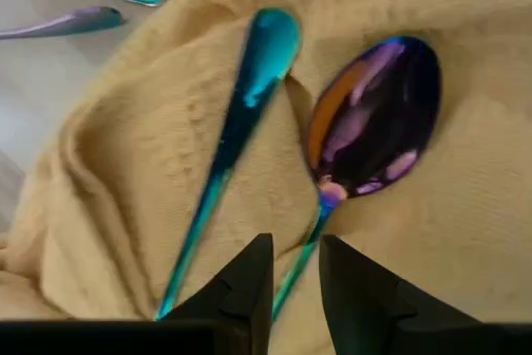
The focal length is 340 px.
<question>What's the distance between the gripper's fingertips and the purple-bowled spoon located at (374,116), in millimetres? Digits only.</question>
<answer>54</answer>
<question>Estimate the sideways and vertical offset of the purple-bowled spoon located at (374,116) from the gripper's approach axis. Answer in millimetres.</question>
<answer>27 to the right and 38 up</answer>
